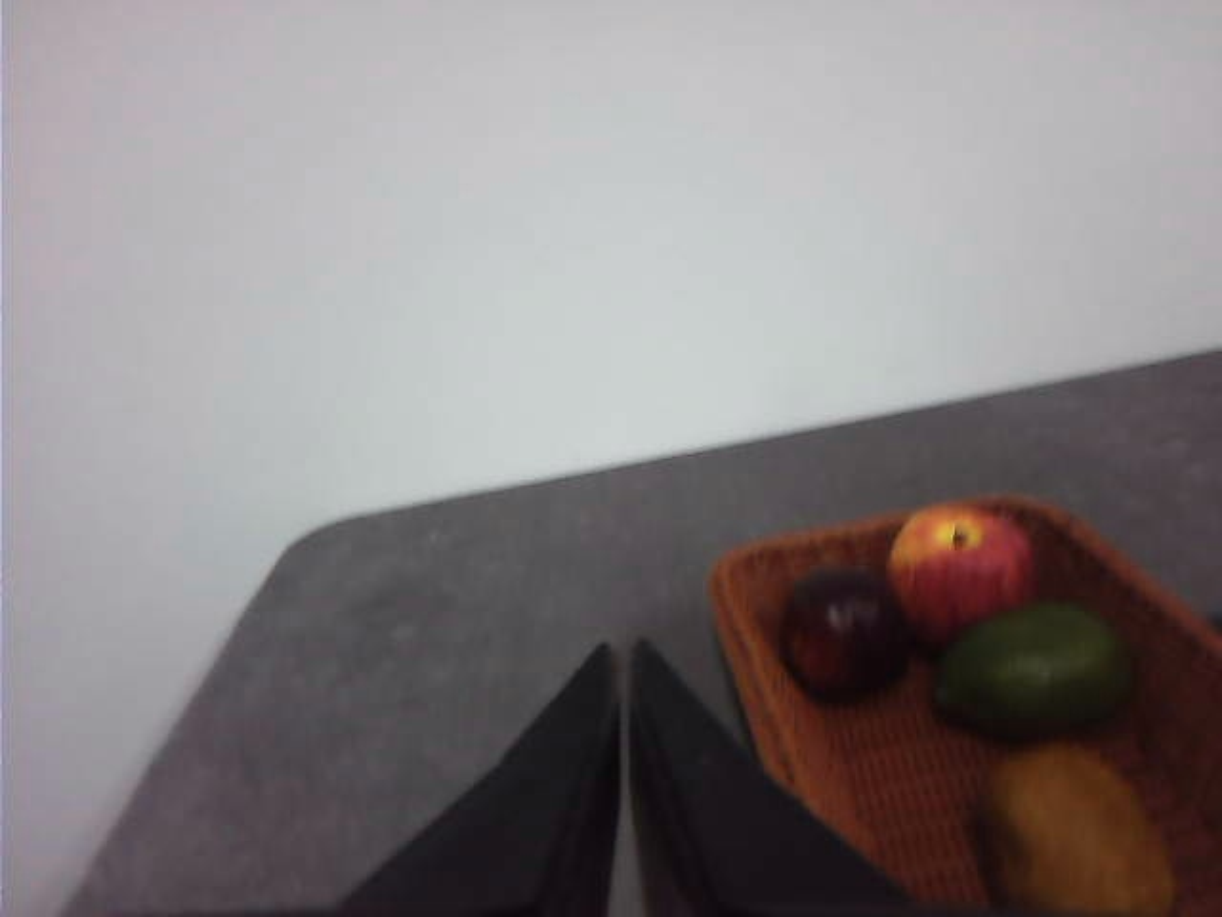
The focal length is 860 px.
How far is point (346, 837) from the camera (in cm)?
41.9
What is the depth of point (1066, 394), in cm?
75.5
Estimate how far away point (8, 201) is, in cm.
64.6
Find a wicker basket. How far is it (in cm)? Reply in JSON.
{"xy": [875, 765], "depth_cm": 38.8}
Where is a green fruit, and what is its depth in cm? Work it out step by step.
Pixel: (1041, 669)
Edges: (1013, 613), (1048, 734)
Size in the image = √((1048 − 1013)² + (734 − 613)²) = 126 px
Physical size ≈ 5.2 cm
Depth = focal length × physical size ÷ size in the image = 860 × 5.2 ÷ 126 = 35.5 cm
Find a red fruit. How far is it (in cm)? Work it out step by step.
Pixel: (961, 568)
Edges: (898, 596), (1022, 530)
Size in the image = √((1022 − 898)² + (596 − 530)²) = 140 px
Physical size ≈ 6.7 cm
Depth = focal length × physical size ÷ size in the image = 860 × 6.7 ÷ 140 = 41.2 cm
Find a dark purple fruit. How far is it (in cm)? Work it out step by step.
Pixel: (842, 625)
Edges: (844, 568), (844, 698)
Size in the image = 698 − 568 = 130 px
Physical size ≈ 6.1 cm
Depth = focal length × physical size ÷ size in the image = 860 × 6.1 ÷ 130 = 40.4 cm
